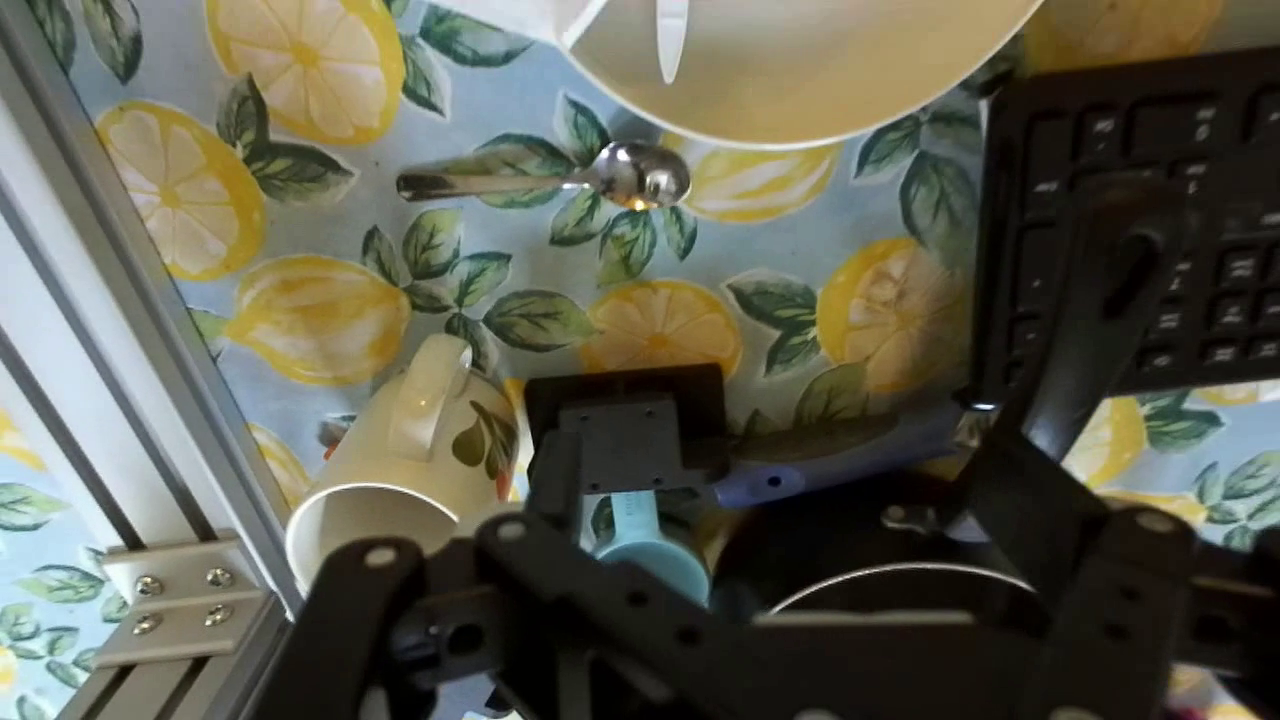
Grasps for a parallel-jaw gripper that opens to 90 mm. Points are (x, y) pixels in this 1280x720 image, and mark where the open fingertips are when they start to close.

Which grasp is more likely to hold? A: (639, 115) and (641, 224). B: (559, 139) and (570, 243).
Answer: A

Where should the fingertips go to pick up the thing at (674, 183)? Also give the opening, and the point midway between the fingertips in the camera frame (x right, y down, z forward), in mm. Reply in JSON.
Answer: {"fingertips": [[636, 114], [636, 225]], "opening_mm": 48, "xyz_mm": [-4, -83, 316]}

